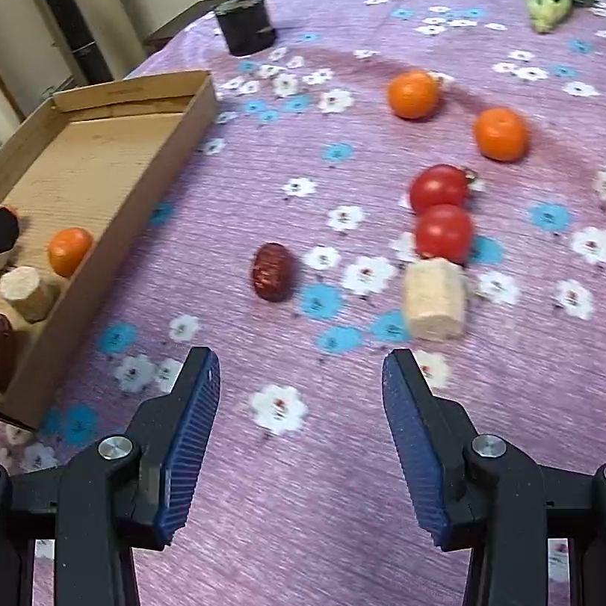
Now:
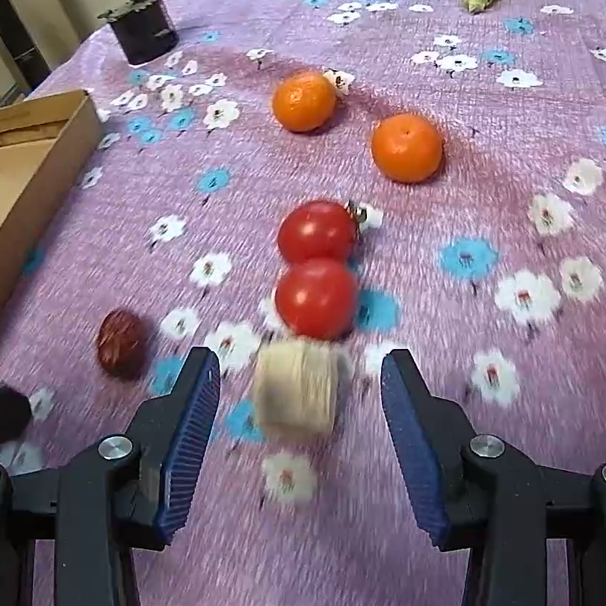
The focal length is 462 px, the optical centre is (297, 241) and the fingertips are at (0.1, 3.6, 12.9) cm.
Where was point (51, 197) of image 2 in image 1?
[176, 160]
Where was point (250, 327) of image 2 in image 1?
[385, 260]
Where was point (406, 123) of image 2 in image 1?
[501, 115]
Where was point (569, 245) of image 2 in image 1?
out of view
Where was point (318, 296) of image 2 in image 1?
[448, 232]
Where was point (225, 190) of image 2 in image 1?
[349, 160]
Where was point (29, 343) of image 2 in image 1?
[166, 279]
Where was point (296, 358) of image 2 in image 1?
[438, 273]
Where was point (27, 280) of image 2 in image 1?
[156, 228]
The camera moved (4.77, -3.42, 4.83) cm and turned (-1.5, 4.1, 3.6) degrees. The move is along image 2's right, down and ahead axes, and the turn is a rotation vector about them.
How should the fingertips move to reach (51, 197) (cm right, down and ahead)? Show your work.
Same point in image 1: (176, 160)
Lens distortion: too large to triangulate
Estimated depth ~ 27.4 cm
Right of the camera ~ -16.3 cm
Down from the camera ~ -2.9 cm
Offset = (right, down, depth) - fingertips = (-16.3, -2.9, 27.4) - (0.1, 3.6, 12.9) = (-16.4, -6.5, 14.5) cm
Between the fingers? no
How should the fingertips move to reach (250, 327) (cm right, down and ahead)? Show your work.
Same point in image 1: (385, 260)
Lens distortion: small
With the camera's turn undone = (385, 260) rotated by (1.5, -4.1, -3.6) degrees = (352, 243)
Disparity in x = 352 - 250 = 102 px
Pixels from centre = 352 - 297 = 55 px
Depth = (focal length * move right - pixels from centre * move ahead) / disparity = (462 * 4.77 - 55 * 4.83) / 102 = (2203.74 - 265.65) / 102 = 1938.09 / 102 = 19.0 cm
Right of the camera = (x - centre x) * depth / focal length = (250 - 297) * 19.0 / 462 = -1.9 cm
Down from the camera = (y - centre y) * depth / focal length = (327 - 241) * 19.0 / 462 = 3.5 cm
Offset = (right, down, depth) - fingertips = (-1.9, 3.5, 19.0) - (0.1, 3.6, 12.9) = (-2.0, -0.1, 6.1) cm
Between the fingers? no
